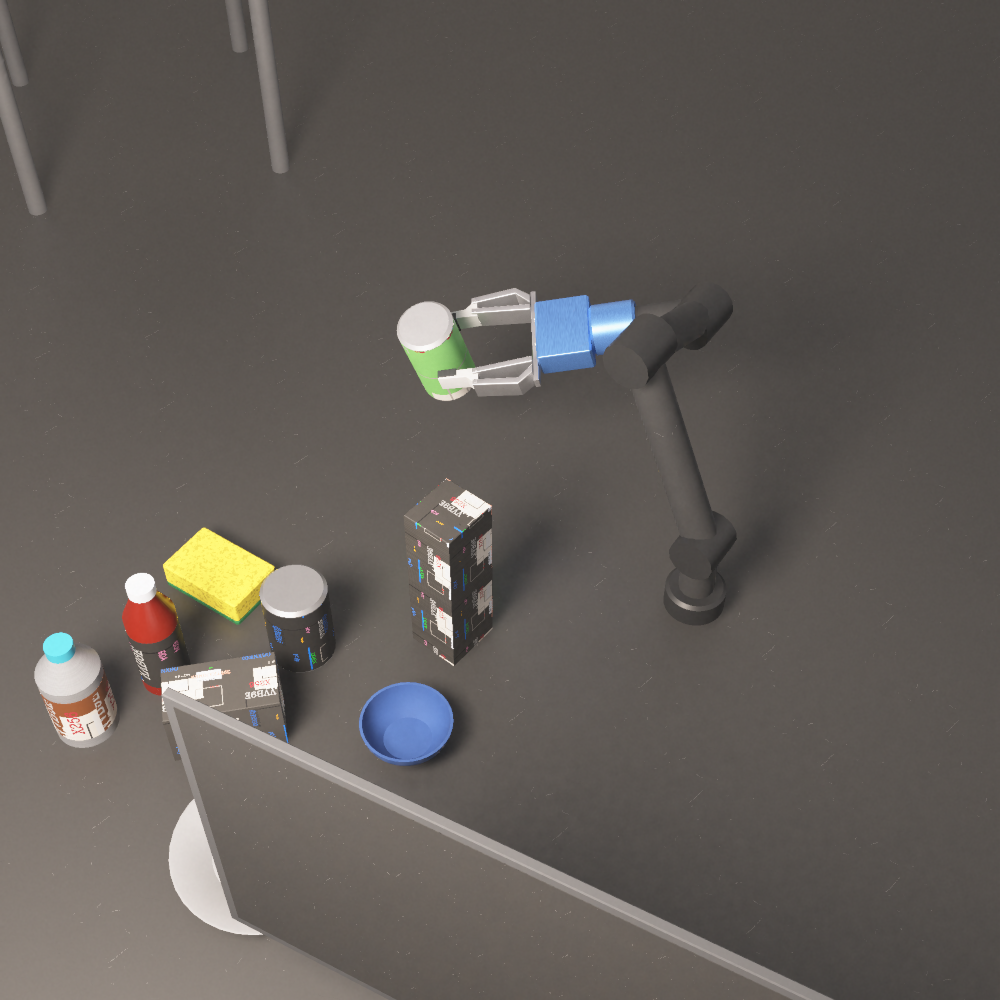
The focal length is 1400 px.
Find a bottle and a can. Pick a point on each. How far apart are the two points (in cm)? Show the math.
Bottle: pixel (76, 692), depth ≈ 145.0 cm
Can: pixel (434, 346), depth ≈ 156.9 cm
Difference in the image plane ≈ 52.0 cm
Depth difference = 156.9 - 145.0 = 11.9 cm
Total distance = √(difference in the image plane² + depth difference²) = √(52.0² + 11.9²) = 53.3 cm
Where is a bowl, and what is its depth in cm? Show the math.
Pixel: (406, 723)
Opposite edges: (359, 724), (452, 724)
Size in the image = 452 - 359 = 93 px
Actual size ≈ 10.0 cm
Depth = focal length · actual size / size in the image = 1400 · 10.0 / 93 = 150.5 cm
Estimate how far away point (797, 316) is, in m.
1.999
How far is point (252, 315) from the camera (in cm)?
200.1
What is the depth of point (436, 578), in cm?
149.5
